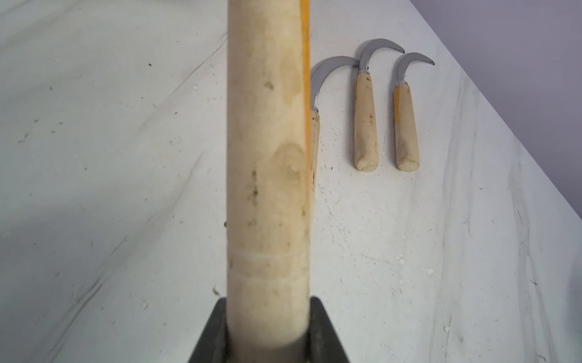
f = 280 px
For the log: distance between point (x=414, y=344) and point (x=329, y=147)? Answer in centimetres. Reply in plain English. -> In the real scene, point (x=414, y=344) and point (x=329, y=147) are separated by 17.9 cm, point to point.
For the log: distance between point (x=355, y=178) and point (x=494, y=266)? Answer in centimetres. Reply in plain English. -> In the real scene, point (x=355, y=178) and point (x=494, y=266) are separated by 20.3 cm, point to point.
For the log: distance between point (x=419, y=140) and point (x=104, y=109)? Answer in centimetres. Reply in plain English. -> In the real scene, point (x=419, y=140) and point (x=104, y=109) are separated by 36.2 cm, point to point.
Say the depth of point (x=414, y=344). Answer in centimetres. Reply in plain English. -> Point (x=414, y=344) has a depth from the camera of 25.3 cm.
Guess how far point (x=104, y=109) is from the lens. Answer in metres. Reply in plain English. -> From where the picture was taken, point (x=104, y=109) is about 0.195 m away.
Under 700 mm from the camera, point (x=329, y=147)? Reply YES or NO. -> YES
